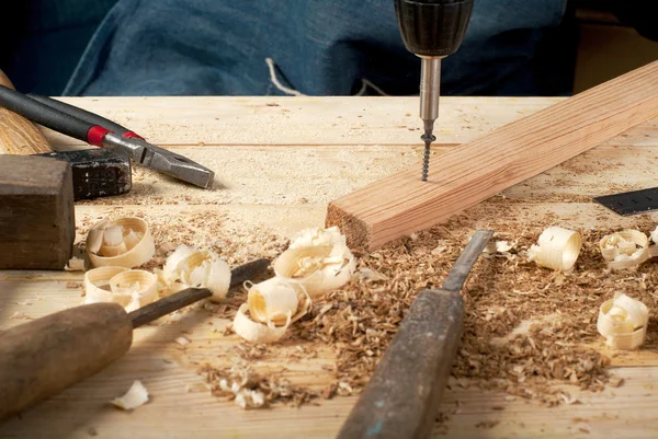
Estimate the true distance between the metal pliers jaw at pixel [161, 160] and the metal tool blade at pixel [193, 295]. Approx. 18.2 cm.
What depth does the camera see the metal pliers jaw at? Approx. 84.7 cm.
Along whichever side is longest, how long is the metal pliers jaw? Approx. 7.9 cm.
